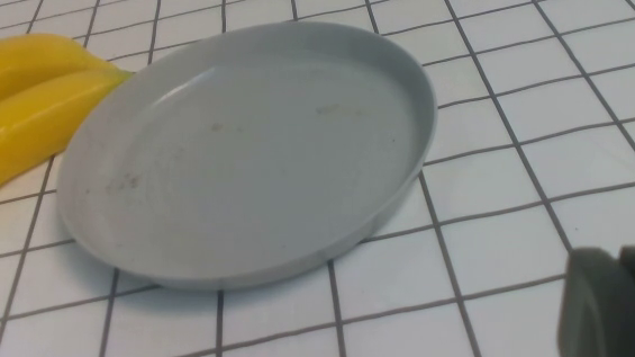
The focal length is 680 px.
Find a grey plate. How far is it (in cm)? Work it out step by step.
Pixel: (247, 150)
Endpoints: (60, 217), (434, 100)
Span in the image = sqrt((434 - 60)^2 + (217 - 100)^2) = 392 px
Physical span: about 18.8 cm
Distance = focal length * physical span / span in the image = 680 * 18.8 / 392 = 32.6 cm
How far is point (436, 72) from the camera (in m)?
0.385
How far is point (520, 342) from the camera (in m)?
0.254
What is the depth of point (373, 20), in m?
0.440
